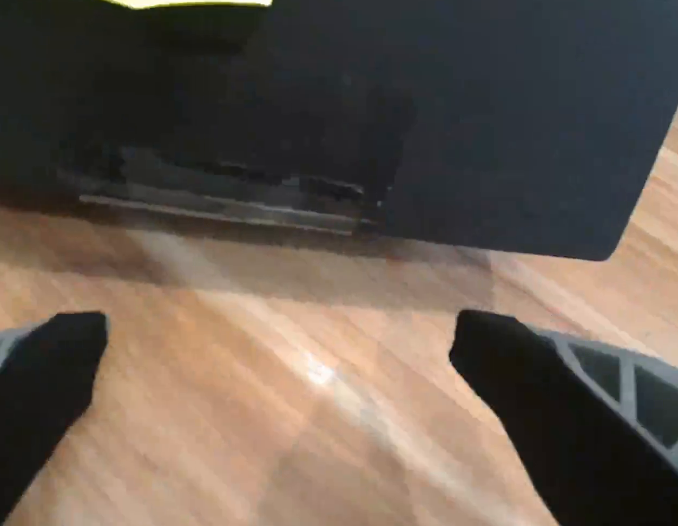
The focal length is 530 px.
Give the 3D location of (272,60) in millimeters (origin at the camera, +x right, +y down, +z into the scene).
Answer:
(-13, -41, 103)

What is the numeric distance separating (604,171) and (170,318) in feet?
0.389

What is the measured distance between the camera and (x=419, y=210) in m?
0.130

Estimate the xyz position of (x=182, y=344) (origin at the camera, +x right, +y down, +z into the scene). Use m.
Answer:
(-0.039, 0.021, 0.132)

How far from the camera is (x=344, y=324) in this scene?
6.02 inches

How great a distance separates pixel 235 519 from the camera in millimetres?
110

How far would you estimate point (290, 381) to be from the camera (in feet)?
0.445

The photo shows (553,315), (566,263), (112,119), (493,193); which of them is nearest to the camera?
(112,119)

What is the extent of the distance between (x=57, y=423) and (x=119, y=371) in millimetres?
29

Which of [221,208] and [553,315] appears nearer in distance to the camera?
[221,208]

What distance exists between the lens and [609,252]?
151 millimetres

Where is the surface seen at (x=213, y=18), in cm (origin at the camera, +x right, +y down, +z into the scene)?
(-2.4, -4.7, 9.6)

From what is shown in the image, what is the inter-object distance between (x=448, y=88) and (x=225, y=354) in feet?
0.275

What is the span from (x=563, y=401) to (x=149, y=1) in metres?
0.095

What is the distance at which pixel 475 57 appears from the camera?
112 millimetres

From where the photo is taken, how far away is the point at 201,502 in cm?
11.0

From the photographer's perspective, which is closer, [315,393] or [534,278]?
[315,393]

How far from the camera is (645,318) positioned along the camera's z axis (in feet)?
0.650

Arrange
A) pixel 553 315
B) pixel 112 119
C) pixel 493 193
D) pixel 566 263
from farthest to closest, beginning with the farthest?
pixel 566 263
pixel 553 315
pixel 493 193
pixel 112 119

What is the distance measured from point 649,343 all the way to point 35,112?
0.668ft

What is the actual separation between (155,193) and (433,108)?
0.215 ft

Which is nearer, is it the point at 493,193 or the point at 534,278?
the point at 493,193

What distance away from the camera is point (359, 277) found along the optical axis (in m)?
0.166
